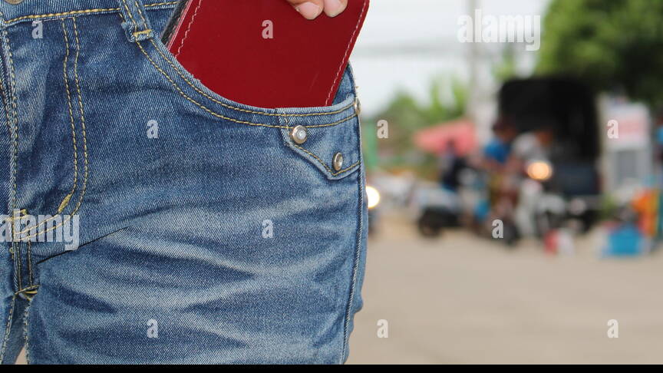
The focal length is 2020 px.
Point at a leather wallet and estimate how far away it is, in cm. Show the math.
Location: (260, 43)
Edges: (166, 24), (346, 61)
Apparent span = sqrt((346 - 166)^2 + (61 - 24)^2) = 184 px
True span ≈ 9.4 cm
Distance from the camera = focal length * true span / apparent span = 2020 * 9.4 / 184 = 103.2 cm
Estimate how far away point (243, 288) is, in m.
1.01
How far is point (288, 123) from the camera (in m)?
1.03
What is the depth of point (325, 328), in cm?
104.2
